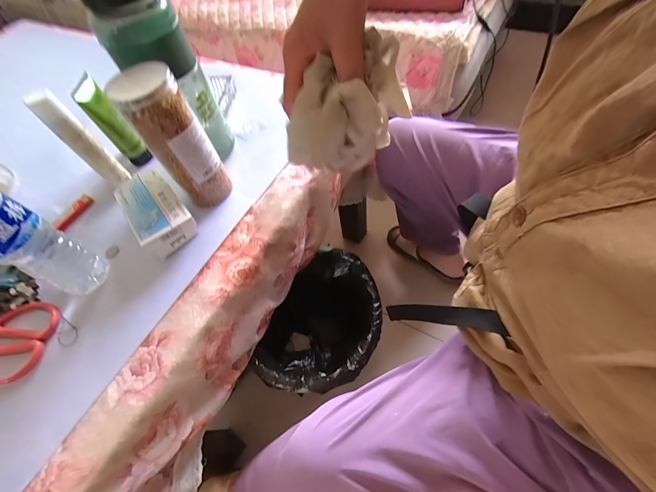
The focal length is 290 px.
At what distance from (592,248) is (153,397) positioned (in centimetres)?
41.1

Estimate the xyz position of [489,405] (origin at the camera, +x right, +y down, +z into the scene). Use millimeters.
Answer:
(172, 170, 314)

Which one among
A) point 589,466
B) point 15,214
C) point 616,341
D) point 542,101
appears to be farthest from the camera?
point 15,214

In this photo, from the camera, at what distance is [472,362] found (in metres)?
0.350

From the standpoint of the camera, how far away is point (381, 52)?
9.85 inches

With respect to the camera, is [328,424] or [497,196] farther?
[328,424]

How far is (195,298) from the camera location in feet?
1.269

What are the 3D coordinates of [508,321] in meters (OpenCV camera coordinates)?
(0.162, 0.069, 0.266)

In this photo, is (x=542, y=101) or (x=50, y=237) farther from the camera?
(x=50, y=237)

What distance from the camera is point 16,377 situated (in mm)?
352

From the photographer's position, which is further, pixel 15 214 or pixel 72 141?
pixel 72 141

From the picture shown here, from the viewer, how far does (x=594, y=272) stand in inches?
5.45

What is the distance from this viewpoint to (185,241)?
42.6 centimetres

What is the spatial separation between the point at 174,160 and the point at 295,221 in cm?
18.0

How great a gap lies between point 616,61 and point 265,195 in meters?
0.396

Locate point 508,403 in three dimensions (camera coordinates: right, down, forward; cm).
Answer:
(19.0, 16.6, 31.1)

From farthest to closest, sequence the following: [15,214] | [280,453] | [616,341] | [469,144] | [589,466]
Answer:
[469,144]
[280,453]
[15,214]
[589,466]
[616,341]

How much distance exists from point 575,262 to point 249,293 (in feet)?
1.196

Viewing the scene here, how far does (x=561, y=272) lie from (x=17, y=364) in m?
0.564

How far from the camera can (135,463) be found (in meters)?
0.342

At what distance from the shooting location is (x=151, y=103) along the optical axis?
324 millimetres

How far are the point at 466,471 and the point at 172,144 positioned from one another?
19.05 inches

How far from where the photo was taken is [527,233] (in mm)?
187
